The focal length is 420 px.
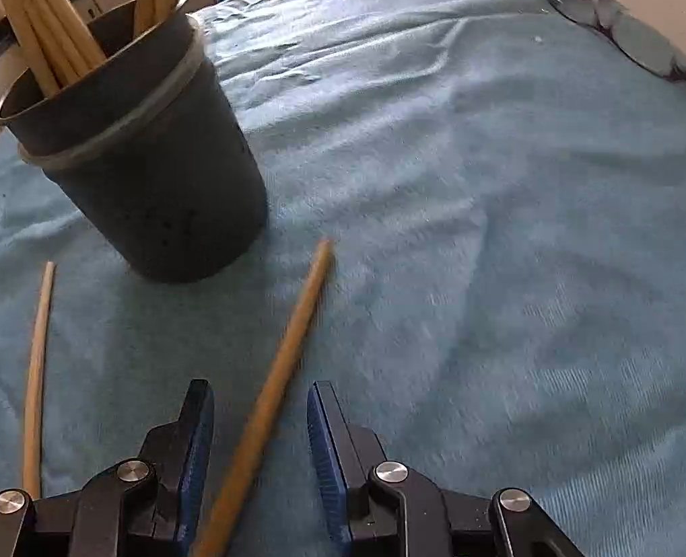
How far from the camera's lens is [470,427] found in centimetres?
11.7

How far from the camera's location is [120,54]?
8.9cm

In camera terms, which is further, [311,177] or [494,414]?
[311,177]

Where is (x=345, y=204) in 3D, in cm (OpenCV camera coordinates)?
(0.2, -3.1, 17.6)

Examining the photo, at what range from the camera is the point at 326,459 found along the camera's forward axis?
3.53 inches

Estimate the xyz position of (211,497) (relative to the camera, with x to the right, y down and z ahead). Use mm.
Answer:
(-40, 72, 116)

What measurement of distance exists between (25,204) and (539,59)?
376mm

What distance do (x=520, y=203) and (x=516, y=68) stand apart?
0.369ft

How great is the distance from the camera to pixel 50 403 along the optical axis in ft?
0.474

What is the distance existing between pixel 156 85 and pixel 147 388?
110 mm

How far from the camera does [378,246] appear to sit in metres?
0.160

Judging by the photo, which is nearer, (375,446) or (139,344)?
(375,446)

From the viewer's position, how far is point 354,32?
0.267m

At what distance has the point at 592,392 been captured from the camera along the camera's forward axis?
113mm

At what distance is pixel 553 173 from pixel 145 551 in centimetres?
19.5

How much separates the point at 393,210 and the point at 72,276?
16.7 cm

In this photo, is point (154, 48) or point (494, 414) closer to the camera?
point (154, 48)

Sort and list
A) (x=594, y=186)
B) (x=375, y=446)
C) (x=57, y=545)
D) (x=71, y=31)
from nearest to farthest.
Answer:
(x=57, y=545) < (x=375, y=446) < (x=71, y=31) < (x=594, y=186)

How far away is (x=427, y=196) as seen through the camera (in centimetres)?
17.0

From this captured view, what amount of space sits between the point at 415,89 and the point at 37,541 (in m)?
0.248

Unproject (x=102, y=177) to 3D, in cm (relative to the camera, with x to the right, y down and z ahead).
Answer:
(-7.5, -3.3, 11.3)

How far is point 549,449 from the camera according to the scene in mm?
108

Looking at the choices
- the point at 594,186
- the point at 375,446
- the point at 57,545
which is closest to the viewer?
the point at 57,545
